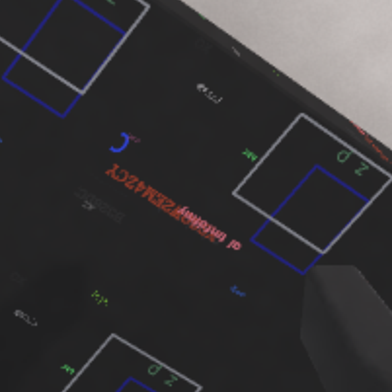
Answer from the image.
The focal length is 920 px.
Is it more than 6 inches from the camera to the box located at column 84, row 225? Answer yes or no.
yes
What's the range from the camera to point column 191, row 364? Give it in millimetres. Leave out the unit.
230
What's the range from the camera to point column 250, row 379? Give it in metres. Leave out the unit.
0.234
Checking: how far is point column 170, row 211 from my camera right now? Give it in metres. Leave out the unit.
0.210
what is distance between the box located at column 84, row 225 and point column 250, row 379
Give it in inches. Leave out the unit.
2.3
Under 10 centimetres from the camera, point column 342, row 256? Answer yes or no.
no
